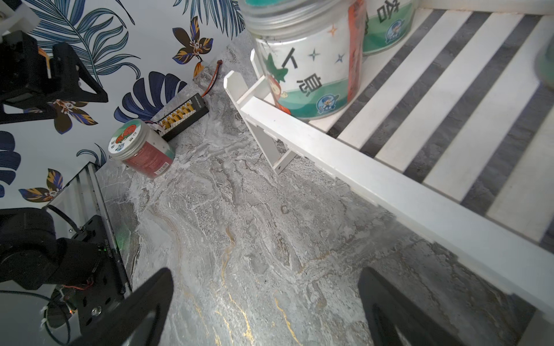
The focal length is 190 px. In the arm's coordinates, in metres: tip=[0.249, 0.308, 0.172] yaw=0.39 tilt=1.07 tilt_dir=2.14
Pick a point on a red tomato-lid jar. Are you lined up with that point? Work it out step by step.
Red tomato-lid jar: at (137, 146)
Going straight down, the gripper lands at: (313, 295)
Offset right in the image ≈ -0.279 m
Offset up in the image ≈ 0.215 m
Image right, in the arm's axes = (cos(yaw), sin(yaw)) = (cos(0.39), sin(0.39)) = (0.925, 0.380)
Image up, in the arm's axes = (-sin(yaw), cos(yaw)) = (-0.380, 0.925)
Move = offset right · image right + offset up · image up = -0.279 · (0.925, 0.380) + 0.215 · (-0.380, 0.925) = (-0.340, 0.093) m
New position = tip + move = (0.249, 0.308) + (-0.340, 0.093) = (-0.091, 0.401) m
Distance to move = √((-0.340)² + 0.093²) = 0.352 m
Lined up (within 0.02 m)? 0.352 ≥ 0.02, so no
